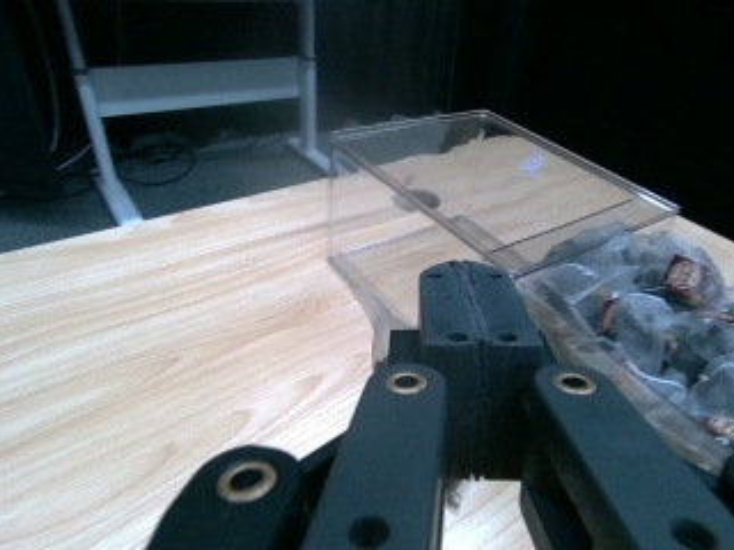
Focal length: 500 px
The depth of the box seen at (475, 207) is 464 mm.
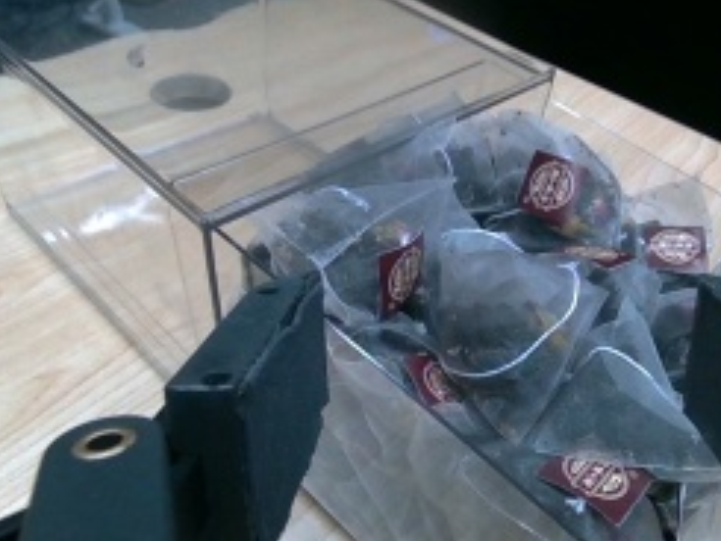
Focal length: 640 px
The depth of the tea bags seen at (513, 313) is 156 mm.
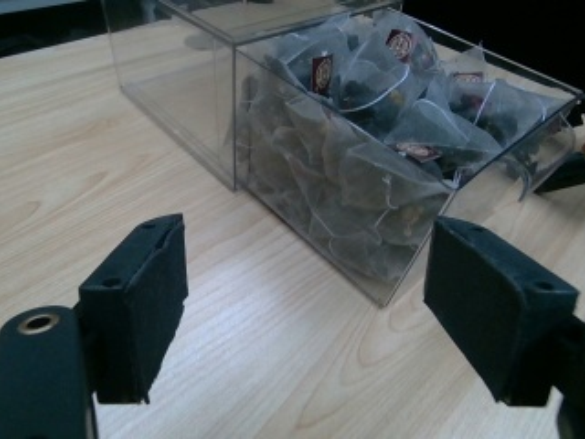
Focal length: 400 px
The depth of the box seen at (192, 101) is 274 mm.
